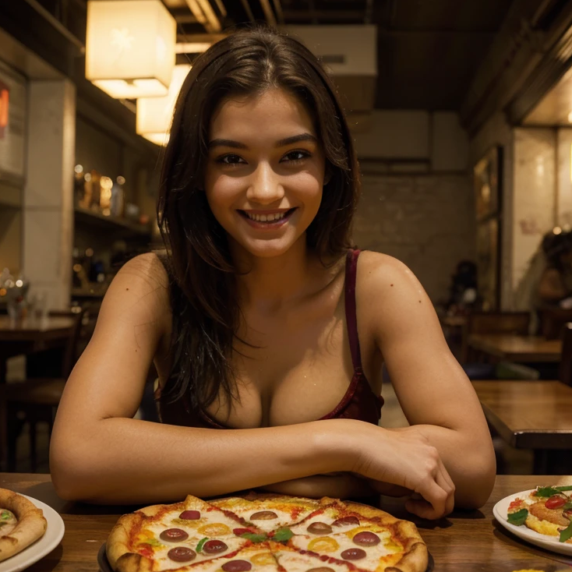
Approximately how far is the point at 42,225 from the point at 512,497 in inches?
249

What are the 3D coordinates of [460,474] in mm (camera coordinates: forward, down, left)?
(1095, 316, -294)

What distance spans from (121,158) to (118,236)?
1089 mm

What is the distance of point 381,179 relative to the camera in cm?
1130

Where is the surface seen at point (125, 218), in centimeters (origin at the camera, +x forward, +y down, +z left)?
(847, -88, 209)

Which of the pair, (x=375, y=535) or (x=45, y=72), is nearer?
(x=375, y=535)

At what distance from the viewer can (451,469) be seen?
3.65ft

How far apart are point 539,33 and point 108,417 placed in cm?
607

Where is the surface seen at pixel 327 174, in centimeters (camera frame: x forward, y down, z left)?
(148, -25, -9)

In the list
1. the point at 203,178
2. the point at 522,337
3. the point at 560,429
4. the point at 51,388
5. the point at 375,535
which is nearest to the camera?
the point at 375,535

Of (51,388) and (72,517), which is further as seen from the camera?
(51,388)

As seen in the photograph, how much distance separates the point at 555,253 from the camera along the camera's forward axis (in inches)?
276

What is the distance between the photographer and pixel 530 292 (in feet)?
25.2

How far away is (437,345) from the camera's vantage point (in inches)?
52.8

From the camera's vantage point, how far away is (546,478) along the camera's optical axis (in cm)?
120

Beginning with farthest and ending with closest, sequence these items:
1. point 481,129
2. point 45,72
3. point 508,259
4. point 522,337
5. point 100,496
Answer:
point 481,129, point 508,259, point 45,72, point 522,337, point 100,496

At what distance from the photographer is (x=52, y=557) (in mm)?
839

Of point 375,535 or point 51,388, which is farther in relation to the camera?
point 51,388

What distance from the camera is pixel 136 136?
9.17 metres

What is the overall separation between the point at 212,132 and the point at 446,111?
34.0 feet

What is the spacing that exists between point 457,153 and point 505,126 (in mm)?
2924

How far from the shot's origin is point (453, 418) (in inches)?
47.9

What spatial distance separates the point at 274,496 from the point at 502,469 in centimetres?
212
